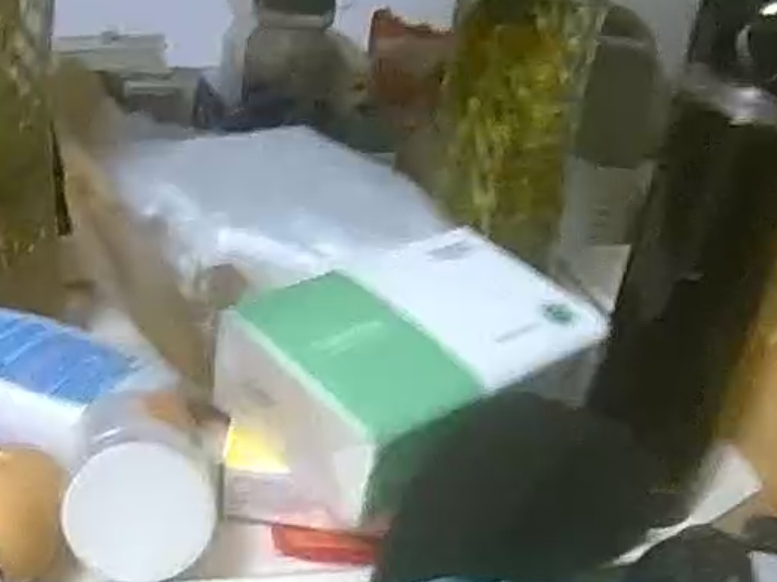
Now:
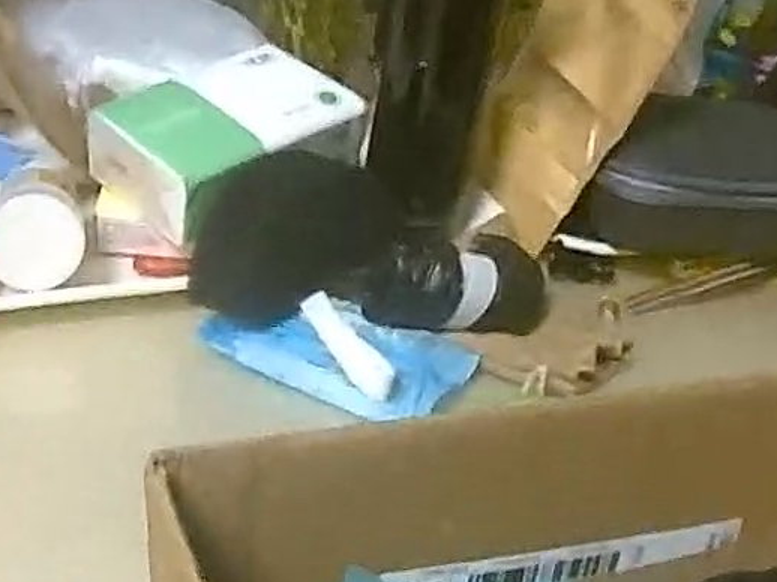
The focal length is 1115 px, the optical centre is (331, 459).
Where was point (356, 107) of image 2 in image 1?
[595, 329]
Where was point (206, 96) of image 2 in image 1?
[390, 303]
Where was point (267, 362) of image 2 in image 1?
out of view
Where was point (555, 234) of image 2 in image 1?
out of view
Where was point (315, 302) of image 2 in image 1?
out of view
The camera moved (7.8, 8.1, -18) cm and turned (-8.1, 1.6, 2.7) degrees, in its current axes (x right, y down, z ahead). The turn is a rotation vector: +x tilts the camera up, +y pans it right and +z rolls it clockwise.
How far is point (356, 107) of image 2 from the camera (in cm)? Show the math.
Match in image 1: (595, 329)
Lens distortion: too large to triangulate
Estimated depth ≈ 61.4 cm
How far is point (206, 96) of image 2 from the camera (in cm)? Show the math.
Match in image 1: (390, 303)
Lens distortion: too large to triangulate
Estimated depth ≈ 60.1 cm
